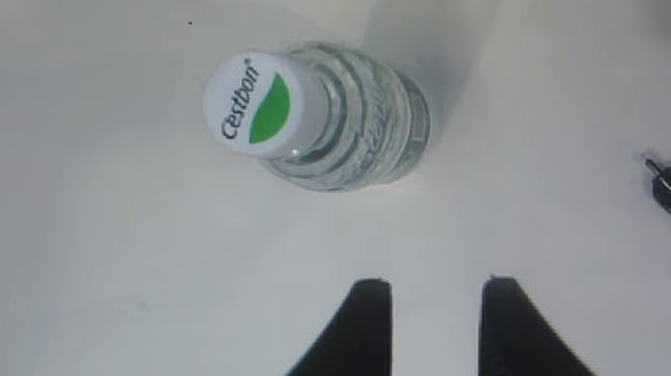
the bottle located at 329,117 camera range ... 8.8 in
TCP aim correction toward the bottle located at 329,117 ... Left 1.3 in, then up 0.0 in
